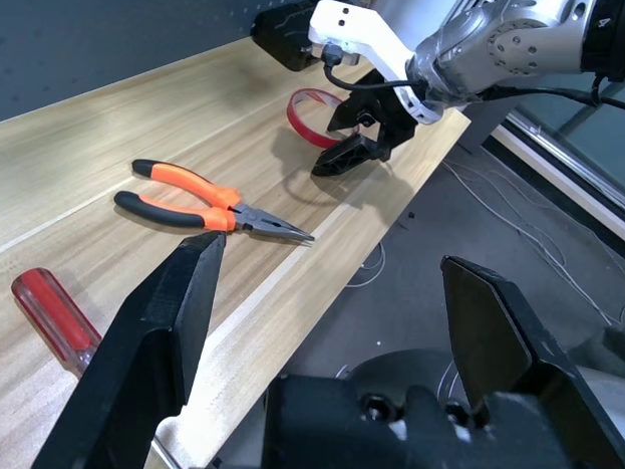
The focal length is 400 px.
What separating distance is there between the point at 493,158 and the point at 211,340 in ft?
6.255

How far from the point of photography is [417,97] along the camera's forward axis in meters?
0.316

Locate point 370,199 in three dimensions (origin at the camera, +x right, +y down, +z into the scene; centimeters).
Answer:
(6.1, -3.7, 41.7)

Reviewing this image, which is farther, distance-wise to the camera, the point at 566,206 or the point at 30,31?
the point at 566,206

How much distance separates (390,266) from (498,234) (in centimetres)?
58.8

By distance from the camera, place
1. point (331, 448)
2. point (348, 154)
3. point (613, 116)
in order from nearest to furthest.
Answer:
1. point (331, 448)
2. point (348, 154)
3. point (613, 116)

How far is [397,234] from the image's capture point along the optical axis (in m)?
1.353

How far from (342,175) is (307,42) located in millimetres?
207

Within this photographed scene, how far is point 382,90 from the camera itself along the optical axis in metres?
0.332

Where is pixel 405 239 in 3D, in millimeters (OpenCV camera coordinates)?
(317, 19, 1351)

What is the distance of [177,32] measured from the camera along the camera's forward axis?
0.410 meters

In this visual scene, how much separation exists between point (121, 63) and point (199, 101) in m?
0.079

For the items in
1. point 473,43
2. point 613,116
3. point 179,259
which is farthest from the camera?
point 613,116

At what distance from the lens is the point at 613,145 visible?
5.455 feet

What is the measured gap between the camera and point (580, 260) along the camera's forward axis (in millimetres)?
1649

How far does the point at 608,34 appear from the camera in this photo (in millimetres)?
225

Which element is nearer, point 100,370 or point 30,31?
point 100,370

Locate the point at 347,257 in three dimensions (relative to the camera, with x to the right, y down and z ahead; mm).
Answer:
(31, 21, 357)

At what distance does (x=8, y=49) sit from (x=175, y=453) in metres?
0.298

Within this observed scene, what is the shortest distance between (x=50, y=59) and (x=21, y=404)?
256mm

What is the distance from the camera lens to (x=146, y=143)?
1.187 ft

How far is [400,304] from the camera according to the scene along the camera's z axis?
1.176m

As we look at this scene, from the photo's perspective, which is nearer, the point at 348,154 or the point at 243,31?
the point at 348,154
